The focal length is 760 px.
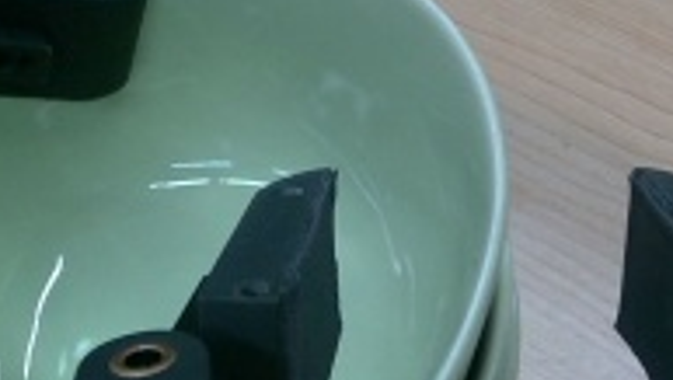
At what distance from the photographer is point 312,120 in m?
0.16

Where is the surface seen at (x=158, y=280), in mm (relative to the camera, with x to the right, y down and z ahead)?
(-39, 20, 173)

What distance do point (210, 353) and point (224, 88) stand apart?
3.85 inches

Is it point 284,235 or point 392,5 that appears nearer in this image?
point 284,235

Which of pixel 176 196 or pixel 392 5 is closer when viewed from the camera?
pixel 392 5

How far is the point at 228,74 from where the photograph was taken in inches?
6.27

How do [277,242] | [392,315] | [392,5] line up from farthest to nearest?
[392,315] > [392,5] > [277,242]

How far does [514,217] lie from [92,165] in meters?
0.11

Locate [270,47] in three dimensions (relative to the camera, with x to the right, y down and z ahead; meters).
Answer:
(-0.012, -0.028, 0.149)

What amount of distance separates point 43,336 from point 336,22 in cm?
9.7

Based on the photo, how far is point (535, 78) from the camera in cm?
24.2

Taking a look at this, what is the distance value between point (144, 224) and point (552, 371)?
0.10 m

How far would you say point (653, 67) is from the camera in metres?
0.23

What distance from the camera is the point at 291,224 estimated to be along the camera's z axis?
84 mm

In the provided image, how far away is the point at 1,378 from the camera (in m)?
0.17

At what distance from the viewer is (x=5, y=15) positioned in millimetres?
122

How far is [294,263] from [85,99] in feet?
0.29

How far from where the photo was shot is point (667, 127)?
0.707 ft

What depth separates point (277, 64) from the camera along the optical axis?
6.00 inches

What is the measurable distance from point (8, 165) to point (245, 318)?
0.345 ft

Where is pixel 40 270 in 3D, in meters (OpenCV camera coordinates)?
(-0.063, 0.017, 0.172)

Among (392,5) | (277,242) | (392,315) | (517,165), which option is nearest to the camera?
(277,242)

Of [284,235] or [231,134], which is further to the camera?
[231,134]
